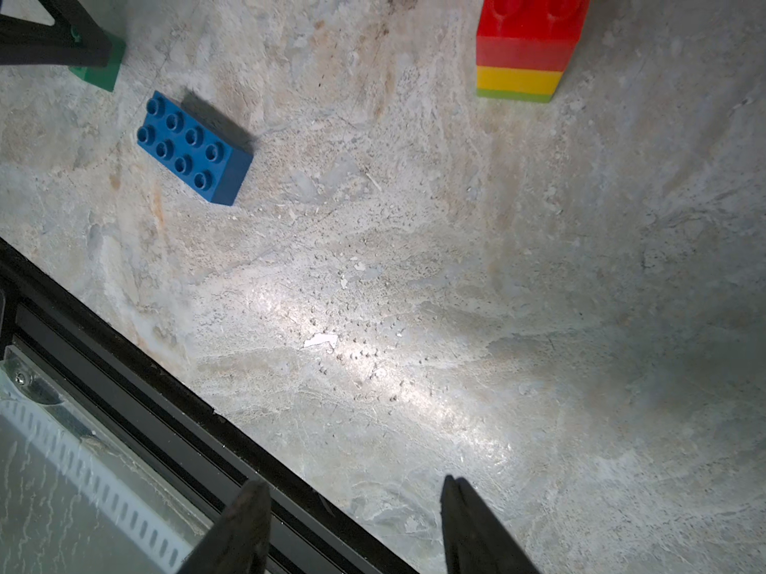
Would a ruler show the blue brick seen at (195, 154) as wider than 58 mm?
Nope.
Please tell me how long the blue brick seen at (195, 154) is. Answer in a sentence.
At its longest, the blue brick seen at (195, 154) measures roughly 65 mm.
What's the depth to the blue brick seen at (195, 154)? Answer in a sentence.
The blue brick seen at (195, 154) has a depth from the camera of 192 mm.
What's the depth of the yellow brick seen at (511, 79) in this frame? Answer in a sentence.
The camera is separated from the yellow brick seen at (511, 79) by 138 mm.
